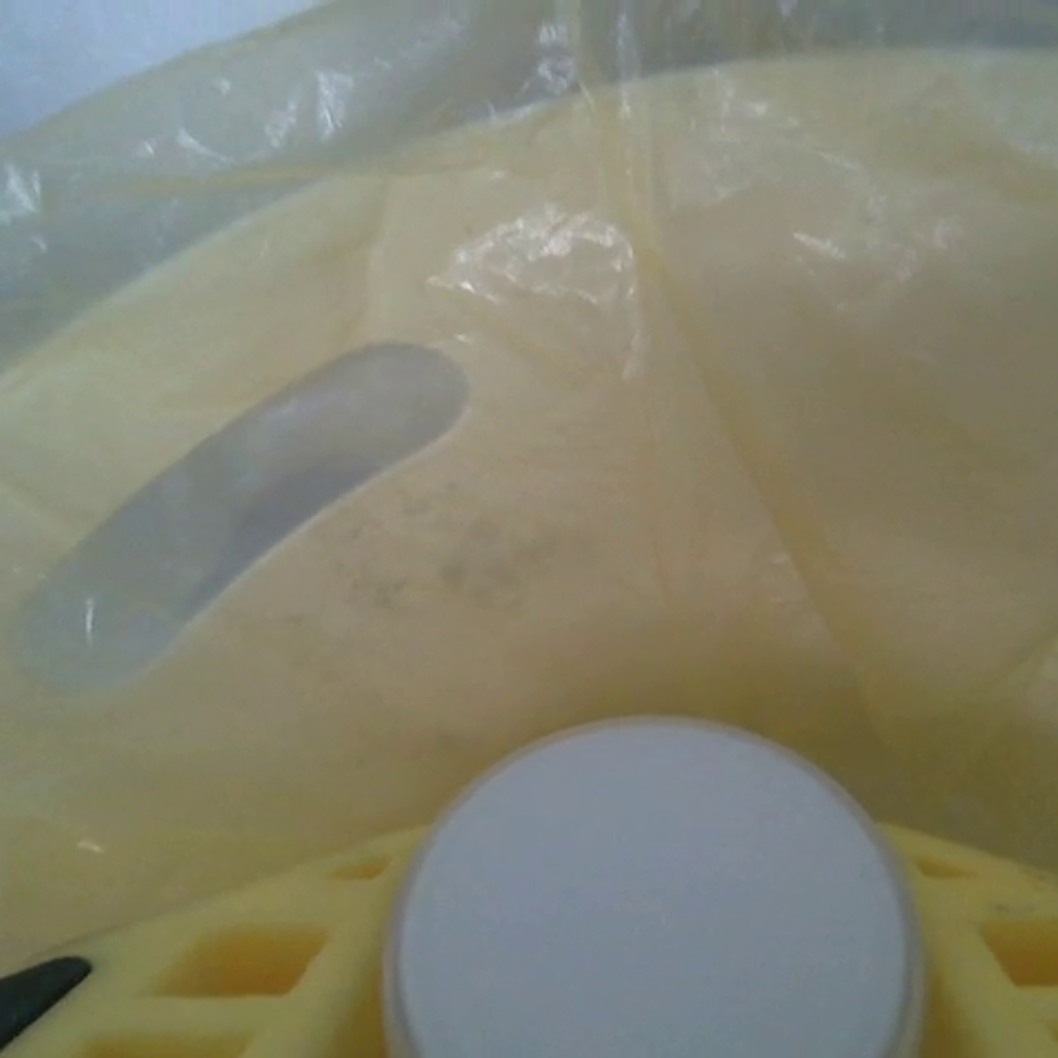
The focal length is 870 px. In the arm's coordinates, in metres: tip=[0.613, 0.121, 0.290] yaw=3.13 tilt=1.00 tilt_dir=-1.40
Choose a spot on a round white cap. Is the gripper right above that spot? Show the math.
Round white cap: pixel (653, 893)
Where the gripper would land: (654, 865)
Gap right in the image: about 0.006 m
Gap up in the image: about -0.006 m
Image right, in the arm's axes = (cos(yaw), sin(yaw)) = (cos(3.13), sin(3.13)) = (-1.000, 0.012)
Image up, in the arm's axes = (-sin(yaw), cos(yaw)) = (-0.012, -1.000)
Move = gap right * image right + gap up * image up = 0.006 * (-1.000, 0.012) + (-0.006) * (-0.012, -1.000) = (-0.006, 0.006) m
New position = tip + move = (0.613, 0.121) + (-0.006, 0.006) = (0.607, 0.127) m
Length of the move = sqrt((-0.006)^2 + 0.006^2) = 0.008 m
Lined up (within 0.02 m)? 0.008 < 0.02, so yes
